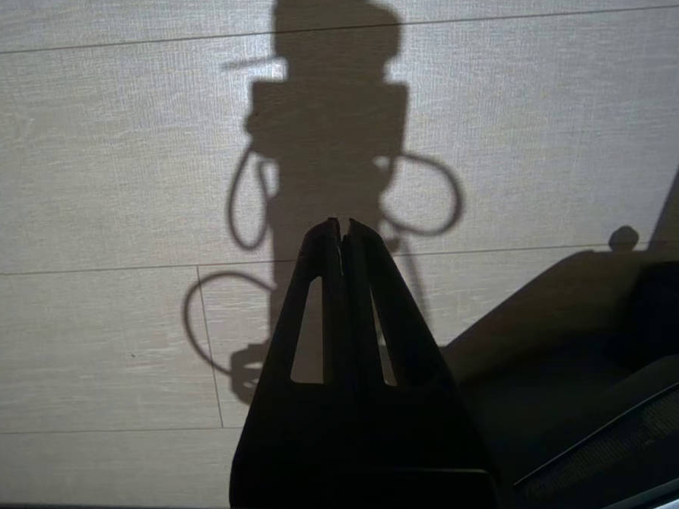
1. Camera distance of the floor seen at (38,206) in cm? Leave out the unit.
42.5
2. Which is nearest the camera out of pixel (259,320) and pixel (81,103)?
pixel (81,103)
3. Find the distance between pixel (294,13) and the camera. In cm, please. Leave out the unit.
38.2
4. How far away from the viewer does pixel (277,170) sit in cm? Leave out the unit.
42.7
5. For this image, determine the depth of pixel (307,56). In cm, please. Leave out the unit.
39.4
6. What's the distance from my viewpoint to pixel (223,30) in cm? Leave out the unit.
38.3
7. I'd like the distance from the camera to pixel (13,6). In cm, please. Leave out the unit.
36.5
8. how far apart the floor seen at (38,206) and pixel (294,13)
In cm, please. Leave out the unit.
28.0
